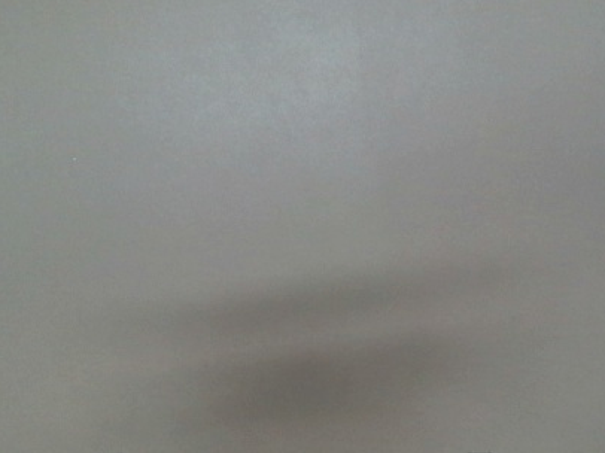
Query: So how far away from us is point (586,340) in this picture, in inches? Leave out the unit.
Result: 21.3
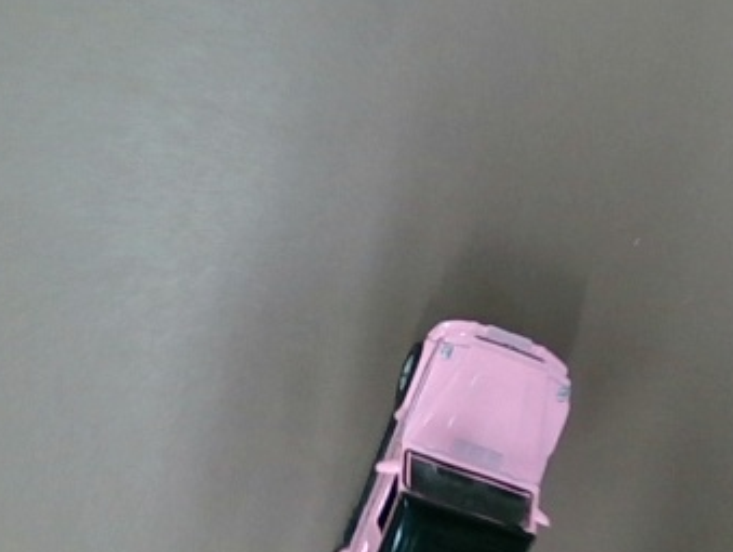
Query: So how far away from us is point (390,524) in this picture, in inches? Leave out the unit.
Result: 9.3
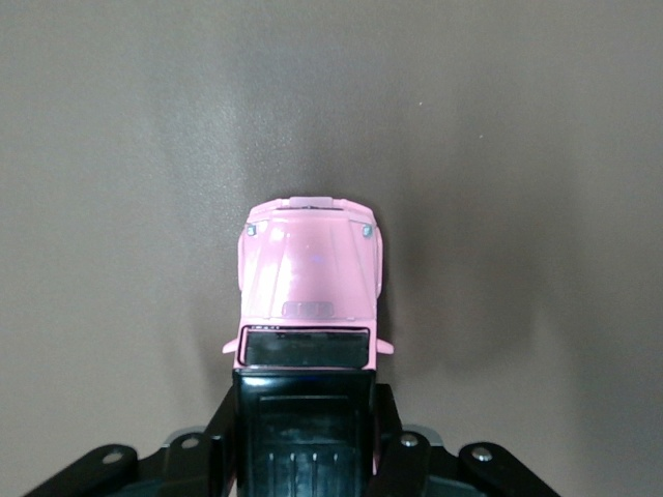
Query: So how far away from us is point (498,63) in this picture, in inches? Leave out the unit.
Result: 5.9
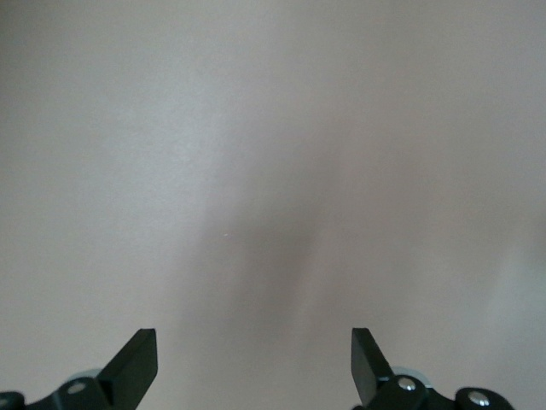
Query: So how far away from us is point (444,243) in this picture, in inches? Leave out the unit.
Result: 17.2
